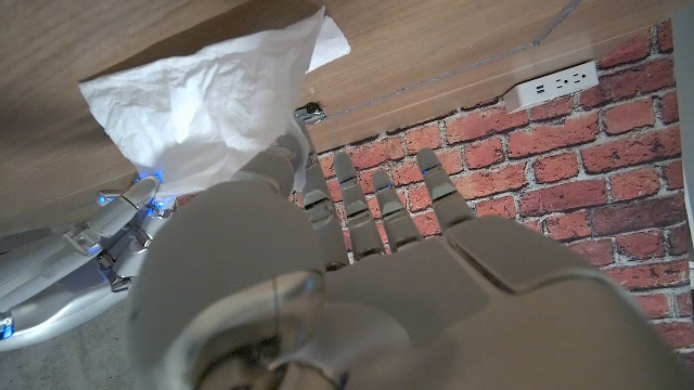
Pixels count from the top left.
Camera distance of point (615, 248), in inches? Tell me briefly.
Point (615, 248) sits 22 inches from the camera.
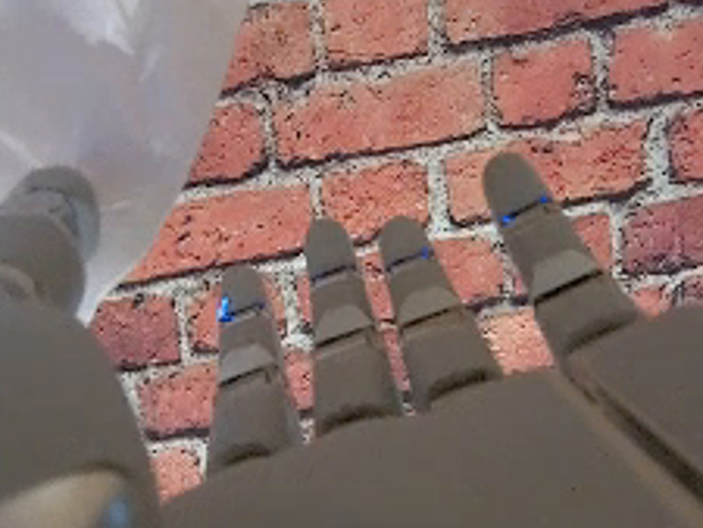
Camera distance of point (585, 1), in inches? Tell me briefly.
Point (585, 1) sits 24 inches from the camera.
